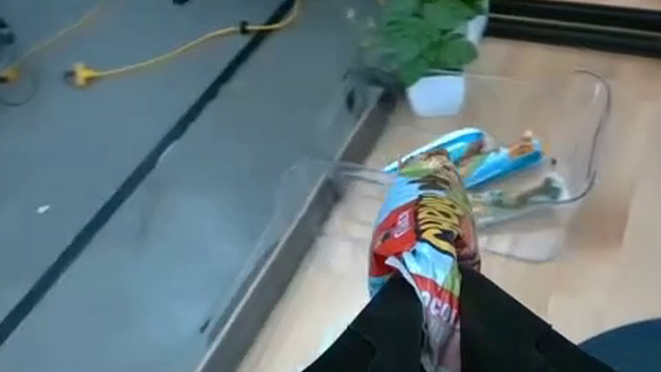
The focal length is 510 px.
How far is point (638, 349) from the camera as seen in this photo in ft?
1.31

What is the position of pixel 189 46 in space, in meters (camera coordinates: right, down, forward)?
(-0.696, -0.693, 2.596)

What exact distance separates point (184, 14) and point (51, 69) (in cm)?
74.0

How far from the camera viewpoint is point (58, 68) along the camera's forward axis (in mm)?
2734

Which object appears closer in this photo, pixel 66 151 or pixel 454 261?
pixel 454 261

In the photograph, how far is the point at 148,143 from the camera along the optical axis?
2170 mm

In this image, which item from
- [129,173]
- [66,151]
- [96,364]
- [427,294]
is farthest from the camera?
[66,151]

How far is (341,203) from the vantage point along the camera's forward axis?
0.57 m

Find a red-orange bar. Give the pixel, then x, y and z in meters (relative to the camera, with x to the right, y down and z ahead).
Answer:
[430, 240], at (0.020, 0.011, 0.101)

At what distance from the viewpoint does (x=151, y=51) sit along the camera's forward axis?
8.699 ft

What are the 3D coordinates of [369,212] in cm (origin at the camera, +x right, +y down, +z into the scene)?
(4.4, 2.9, 55.8)

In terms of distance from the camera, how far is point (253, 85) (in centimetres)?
225.8

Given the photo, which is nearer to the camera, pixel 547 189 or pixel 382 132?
pixel 547 189

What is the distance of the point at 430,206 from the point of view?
0.11m

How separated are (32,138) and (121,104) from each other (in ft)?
1.39

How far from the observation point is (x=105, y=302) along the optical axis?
1.69 meters

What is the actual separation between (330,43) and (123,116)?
98.1 cm

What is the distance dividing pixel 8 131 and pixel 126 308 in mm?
1338
